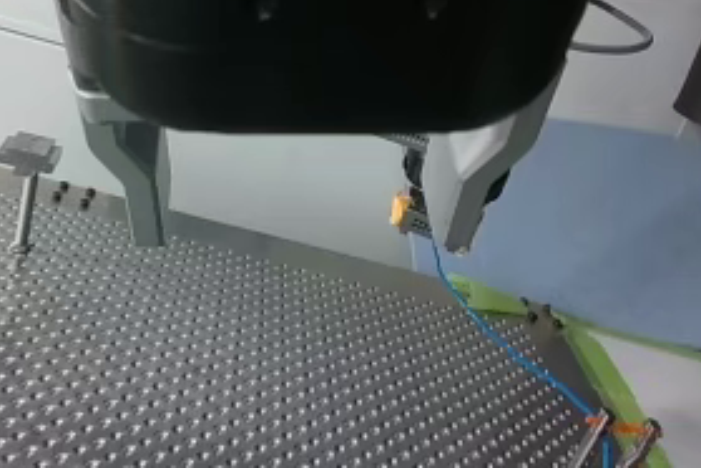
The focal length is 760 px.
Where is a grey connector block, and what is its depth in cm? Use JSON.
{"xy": [31, 152], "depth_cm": 61.3}
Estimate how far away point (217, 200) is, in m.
1.332
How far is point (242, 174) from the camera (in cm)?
131.5
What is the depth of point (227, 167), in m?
1.311
